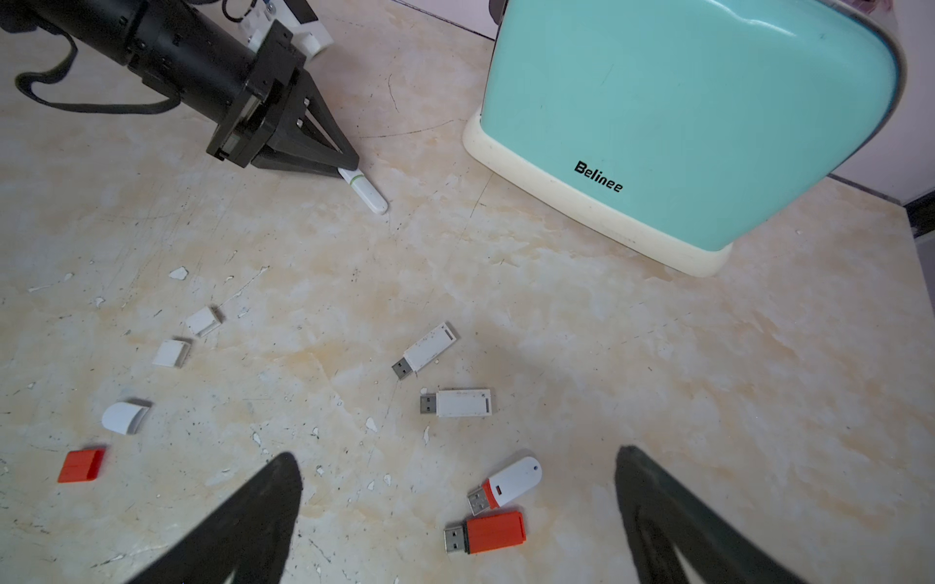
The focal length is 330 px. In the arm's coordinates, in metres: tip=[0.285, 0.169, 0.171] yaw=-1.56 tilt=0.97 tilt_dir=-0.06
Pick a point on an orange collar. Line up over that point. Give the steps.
Orange collar: at (490, 496)
Where the gripper would land: (436, 473)
Offset right in the picture: about 0.037 m
Offset up in the picture: about -0.012 m
Picture right, in the arm's axes = (cos(yaw), sin(yaw)) = (cos(-1.56), sin(-1.56)) = (0.011, -1.000)
Picture up, in the arm's axes = (-sin(yaw), cos(yaw)) = (1.000, 0.011)
Move = offset right * picture right + offset up * picture up = 0.037 * (0.011, -1.000) + (-0.012) * (1.000, 0.011) = (-0.012, -0.037) m
Goal = tip + move = (0.285, 0.169) + (-0.012, -0.037) = (0.273, 0.132) m
Distance to move = sqrt((-0.012)^2 + (-0.037)^2) = 0.039 m
Lined up already (within 0.02 m)? 0.039 >= 0.02, so no
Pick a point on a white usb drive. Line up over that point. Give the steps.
White usb drive: at (364, 191)
Where the gripper would land: (436, 473)
Offset right in the picture: about -0.079 m
Offset up in the picture: about 0.220 m
Picture right, in the arm's axes = (cos(yaw), sin(yaw)) = (cos(-1.56), sin(-1.56)) = (0.011, -1.000)
Picture up, in the arm's axes = (-sin(yaw), cos(yaw)) = (1.000, 0.011)
Move = offset right * picture right + offset up * picture up = -0.079 * (0.011, -1.000) + 0.220 * (1.000, 0.011) = (0.219, 0.081) m
Goal = tip + move = (0.285, 0.169) + (0.219, 0.081) = (0.504, 0.250) m
Distance to move = sqrt(0.219^2 + 0.081^2) = 0.233 m
Lined up already (within 0.02 m)? 0.233 >= 0.02, so no
